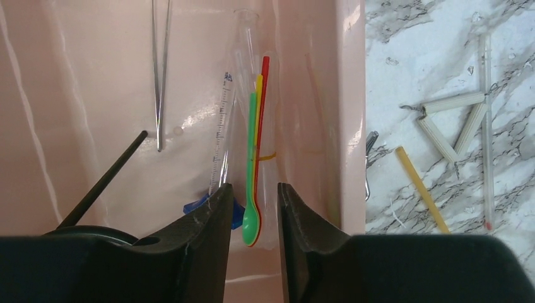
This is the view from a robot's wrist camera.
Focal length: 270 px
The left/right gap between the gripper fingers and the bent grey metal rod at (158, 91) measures 3.4 inches to the left.
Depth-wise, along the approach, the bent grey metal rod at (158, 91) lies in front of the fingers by 4.3 inches.
